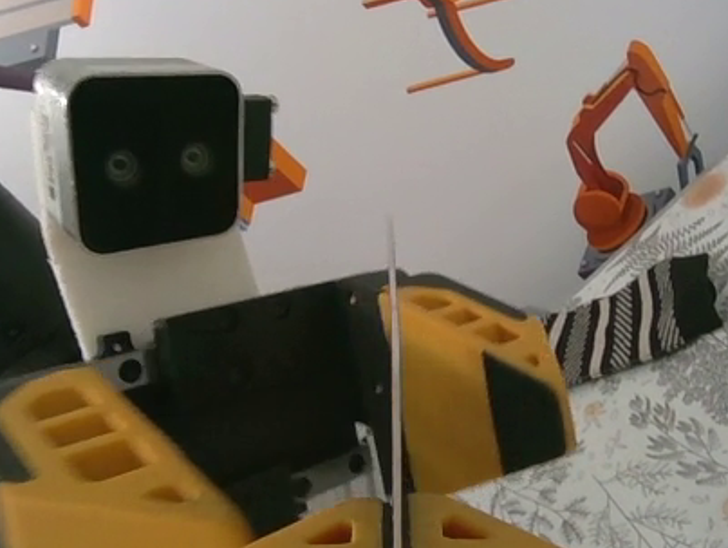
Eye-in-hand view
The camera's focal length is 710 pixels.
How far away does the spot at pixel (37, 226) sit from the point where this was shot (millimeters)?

234 millimeters

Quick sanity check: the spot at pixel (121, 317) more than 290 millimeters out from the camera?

nope

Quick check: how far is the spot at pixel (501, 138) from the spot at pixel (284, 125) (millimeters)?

204 millimeters

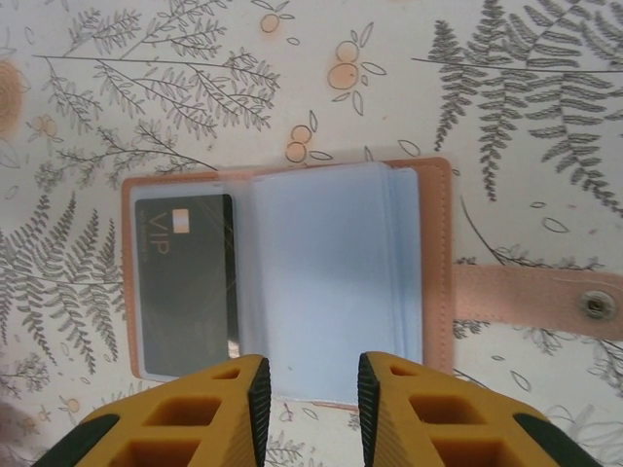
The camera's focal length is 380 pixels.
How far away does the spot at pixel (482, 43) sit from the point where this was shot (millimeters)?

142 millimeters

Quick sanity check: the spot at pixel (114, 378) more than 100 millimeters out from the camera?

yep

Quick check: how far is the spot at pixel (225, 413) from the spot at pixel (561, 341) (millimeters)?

129 millimeters

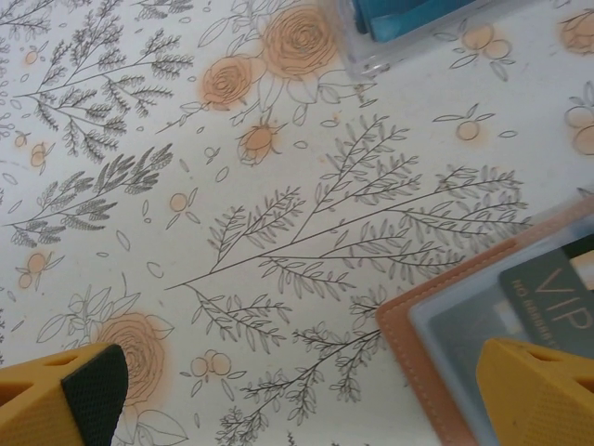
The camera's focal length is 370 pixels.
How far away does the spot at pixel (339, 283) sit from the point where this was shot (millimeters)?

150 millimeters

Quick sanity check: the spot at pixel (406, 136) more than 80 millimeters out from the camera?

yep

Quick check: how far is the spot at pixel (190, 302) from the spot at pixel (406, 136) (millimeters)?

120 millimeters

